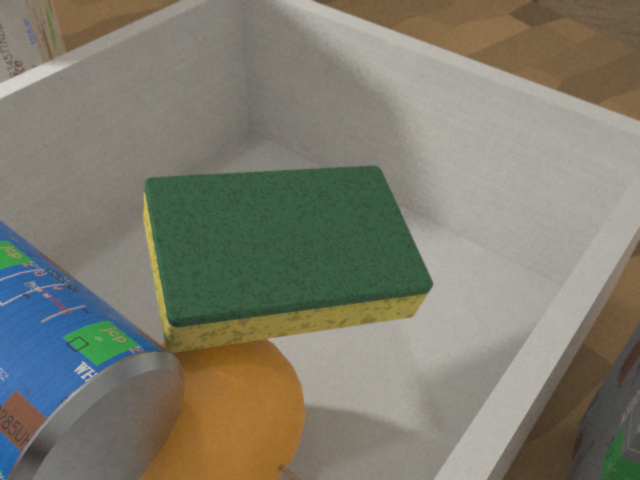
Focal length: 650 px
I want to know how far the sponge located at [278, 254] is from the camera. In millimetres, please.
271 millimetres

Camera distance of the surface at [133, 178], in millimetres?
432 millimetres

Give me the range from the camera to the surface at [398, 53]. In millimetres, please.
383 millimetres

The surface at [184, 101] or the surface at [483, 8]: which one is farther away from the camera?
the surface at [483, 8]

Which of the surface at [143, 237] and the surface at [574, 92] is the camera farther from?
the surface at [574, 92]

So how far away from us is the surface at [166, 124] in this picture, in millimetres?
435 millimetres

